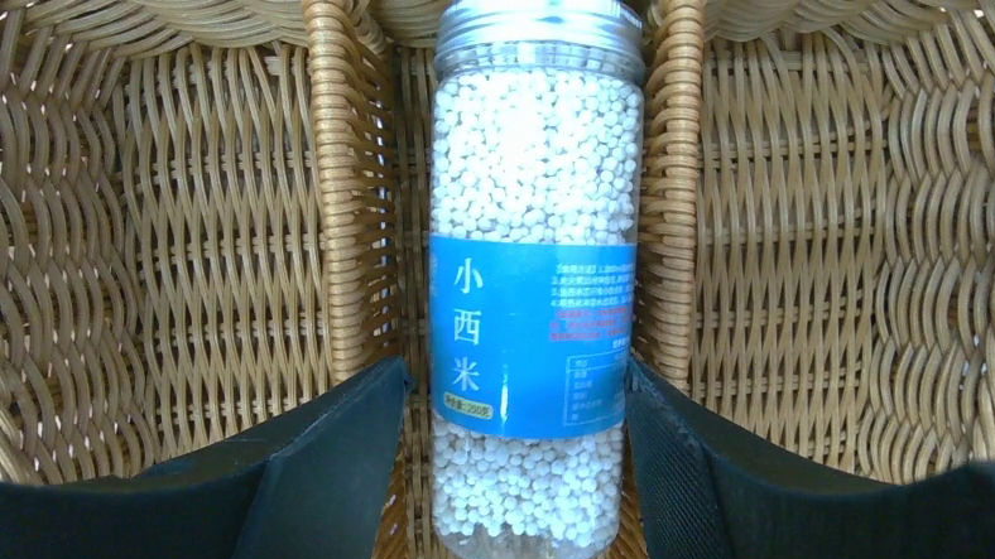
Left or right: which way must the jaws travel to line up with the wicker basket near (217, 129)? Left.
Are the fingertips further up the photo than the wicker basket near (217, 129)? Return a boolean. False.
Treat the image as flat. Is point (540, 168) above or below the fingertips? Above.
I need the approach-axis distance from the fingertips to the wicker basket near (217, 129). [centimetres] About 7.9 centimetres.
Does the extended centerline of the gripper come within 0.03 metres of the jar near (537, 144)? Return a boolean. False
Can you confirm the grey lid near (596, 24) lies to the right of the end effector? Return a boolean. True
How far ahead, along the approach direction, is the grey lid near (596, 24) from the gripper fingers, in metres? About 0.050 metres.
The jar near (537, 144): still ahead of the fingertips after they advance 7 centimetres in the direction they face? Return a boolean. False
